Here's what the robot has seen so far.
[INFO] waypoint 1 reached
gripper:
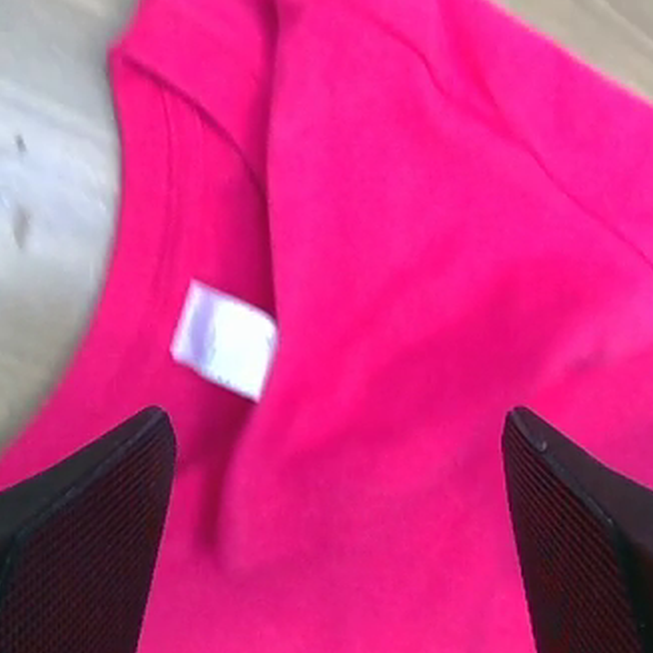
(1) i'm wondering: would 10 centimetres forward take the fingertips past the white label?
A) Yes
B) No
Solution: A
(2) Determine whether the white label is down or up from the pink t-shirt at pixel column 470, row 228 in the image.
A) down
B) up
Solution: A
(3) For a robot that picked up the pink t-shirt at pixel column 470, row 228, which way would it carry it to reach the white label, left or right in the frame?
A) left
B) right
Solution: A
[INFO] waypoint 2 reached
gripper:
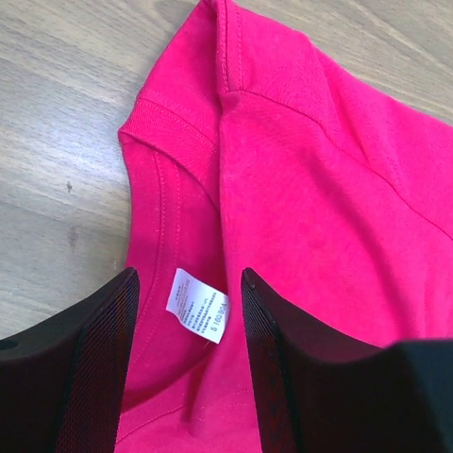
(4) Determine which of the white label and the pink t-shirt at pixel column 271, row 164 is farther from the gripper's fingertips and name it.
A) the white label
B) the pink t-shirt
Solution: B
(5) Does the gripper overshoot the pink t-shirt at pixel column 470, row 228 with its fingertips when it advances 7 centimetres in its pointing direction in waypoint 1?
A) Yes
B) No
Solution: B
